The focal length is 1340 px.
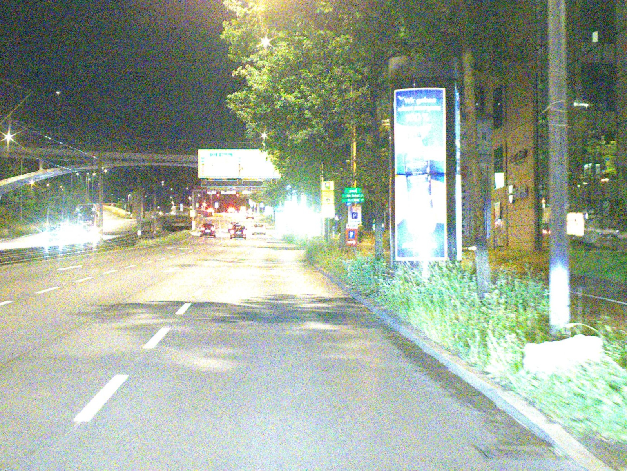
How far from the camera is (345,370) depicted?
13.8m

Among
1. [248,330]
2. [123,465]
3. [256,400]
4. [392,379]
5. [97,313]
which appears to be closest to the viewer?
[123,465]

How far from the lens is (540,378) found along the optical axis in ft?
36.3

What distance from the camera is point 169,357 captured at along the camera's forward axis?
580 inches

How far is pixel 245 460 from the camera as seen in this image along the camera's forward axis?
846cm

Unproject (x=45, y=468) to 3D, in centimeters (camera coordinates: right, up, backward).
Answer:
(-162, -139, -807)

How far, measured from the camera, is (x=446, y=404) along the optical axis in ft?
37.5

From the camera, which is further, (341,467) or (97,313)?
(97,313)

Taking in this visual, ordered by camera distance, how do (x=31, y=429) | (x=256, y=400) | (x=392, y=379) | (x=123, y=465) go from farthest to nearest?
(x=392, y=379) → (x=256, y=400) → (x=31, y=429) → (x=123, y=465)

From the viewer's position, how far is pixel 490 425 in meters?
10.3

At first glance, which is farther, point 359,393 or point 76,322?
point 76,322

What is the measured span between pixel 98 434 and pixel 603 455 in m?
3.46

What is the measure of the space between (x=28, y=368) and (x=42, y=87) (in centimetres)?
4405

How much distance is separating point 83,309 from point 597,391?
45.3 feet

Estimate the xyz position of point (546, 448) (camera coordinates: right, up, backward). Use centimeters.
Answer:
(160, -145, -926)

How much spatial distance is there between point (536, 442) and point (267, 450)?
6.29 feet

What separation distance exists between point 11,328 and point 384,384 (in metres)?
7.27

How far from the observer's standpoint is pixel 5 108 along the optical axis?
2203 inches

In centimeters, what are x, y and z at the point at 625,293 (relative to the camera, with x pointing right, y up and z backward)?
(591, -110, -2559)

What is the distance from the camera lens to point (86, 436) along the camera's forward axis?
364 inches

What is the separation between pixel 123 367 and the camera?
13644 millimetres

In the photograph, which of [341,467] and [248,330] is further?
[248,330]

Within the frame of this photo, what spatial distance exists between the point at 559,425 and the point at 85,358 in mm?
6291
